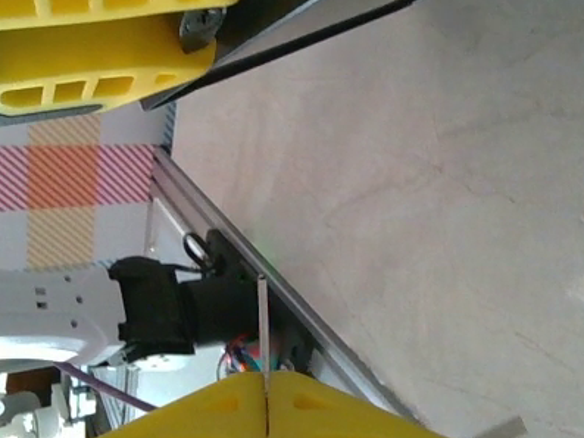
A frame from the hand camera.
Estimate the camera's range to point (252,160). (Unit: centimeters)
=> 53 centimeters
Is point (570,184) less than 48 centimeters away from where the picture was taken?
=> yes
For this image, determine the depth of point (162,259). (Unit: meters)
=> 0.76 meters
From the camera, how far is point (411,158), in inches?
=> 14 inches
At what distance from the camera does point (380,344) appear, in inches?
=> 15 inches
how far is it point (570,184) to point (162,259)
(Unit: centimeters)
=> 58 centimeters
